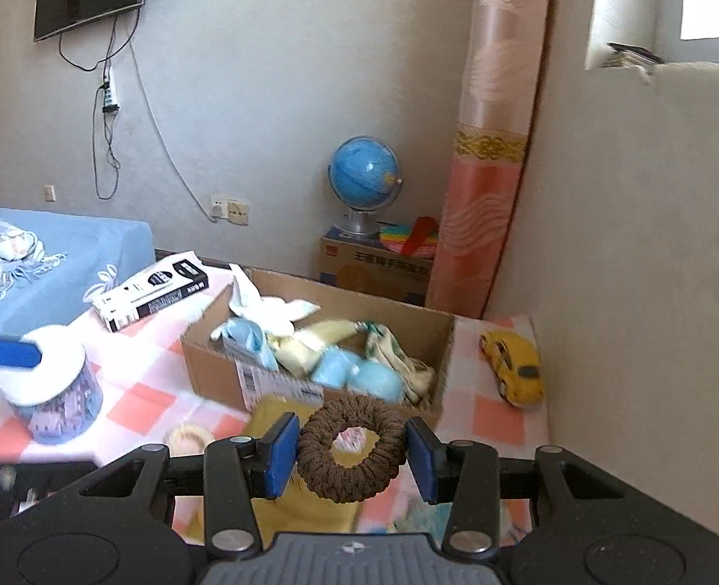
The point at [256, 238] and the point at [446, 51] differ in depth, and the closer of them is the point at [446, 51].
The direct distance between the point at [455, 429] and the point at [186, 181] works out to 142.0 cm.
Looking at the point at [186, 181] and the point at [602, 187], the camera sits closer to the point at [602, 187].
Between the point at [468, 170] and the point at [249, 225], the more distant from the lens is the point at [249, 225].
